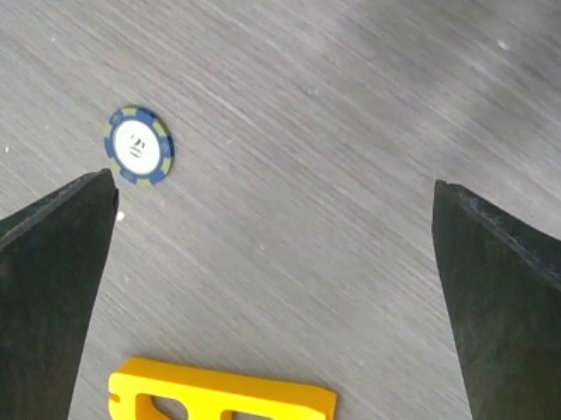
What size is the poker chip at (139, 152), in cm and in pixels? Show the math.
Physical span: about 3.9 cm
Endpoints: (139, 107), (139, 183)
Span in the image = 183 - 107 = 76 px
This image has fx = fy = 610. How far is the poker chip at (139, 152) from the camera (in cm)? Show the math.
Distance from the camera = focal length * physical span / span in the image = 610 * 3.9 / 76 = 31.3 cm
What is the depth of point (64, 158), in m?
0.325
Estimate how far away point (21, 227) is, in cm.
10.6
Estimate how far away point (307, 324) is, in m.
0.288
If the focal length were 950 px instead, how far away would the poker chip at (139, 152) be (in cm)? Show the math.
Distance from the camera = focal length * physical span / span in the image = 950 * 3.9 / 76 = 48.8 cm
